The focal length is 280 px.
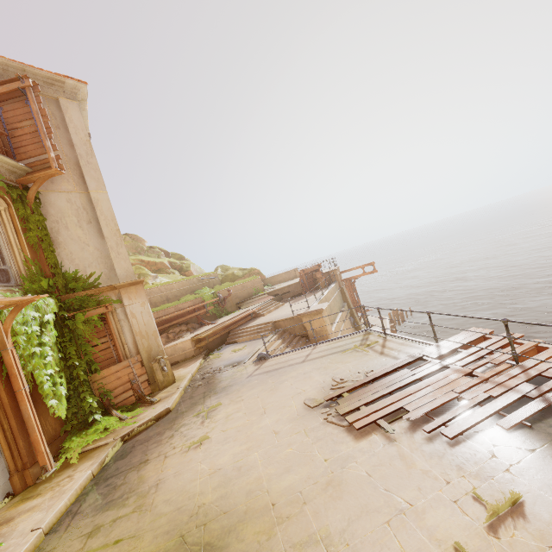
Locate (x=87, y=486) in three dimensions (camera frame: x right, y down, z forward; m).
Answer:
(-4.22, 4.72, 6.18)

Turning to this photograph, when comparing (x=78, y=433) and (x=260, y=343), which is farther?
(x=260, y=343)

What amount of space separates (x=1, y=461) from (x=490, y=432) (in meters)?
10.1

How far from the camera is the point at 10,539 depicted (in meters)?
4.98

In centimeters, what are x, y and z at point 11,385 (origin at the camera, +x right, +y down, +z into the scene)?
(-670, 276, 699)

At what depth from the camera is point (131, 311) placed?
10992 mm

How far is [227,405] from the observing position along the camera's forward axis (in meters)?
8.05

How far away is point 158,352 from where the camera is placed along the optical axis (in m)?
11.4

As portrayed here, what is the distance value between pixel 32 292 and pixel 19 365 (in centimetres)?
244

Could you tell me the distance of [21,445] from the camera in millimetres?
6773

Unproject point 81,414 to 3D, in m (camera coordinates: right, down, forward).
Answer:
(-6.14, 4.37, 8.72)

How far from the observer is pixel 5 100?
30.8 feet

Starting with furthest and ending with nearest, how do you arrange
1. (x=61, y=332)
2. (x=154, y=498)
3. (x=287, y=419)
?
1. (x=61, y=332)
2. (x=287, y=419)
3. (x=154, y=498)

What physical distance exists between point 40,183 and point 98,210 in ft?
6.57

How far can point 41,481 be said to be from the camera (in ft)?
22.0

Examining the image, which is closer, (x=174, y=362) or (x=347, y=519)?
(x=347, y=519)

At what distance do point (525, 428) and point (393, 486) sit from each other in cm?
217

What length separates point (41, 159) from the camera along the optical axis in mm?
10102

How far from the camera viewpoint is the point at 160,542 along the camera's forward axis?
4.10 metres

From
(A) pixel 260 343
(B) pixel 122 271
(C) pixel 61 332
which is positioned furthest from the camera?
(A) pixel 260 343

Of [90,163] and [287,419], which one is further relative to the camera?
[90,163]

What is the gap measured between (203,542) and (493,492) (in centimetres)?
386

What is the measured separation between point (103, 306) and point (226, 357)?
5.92 metres
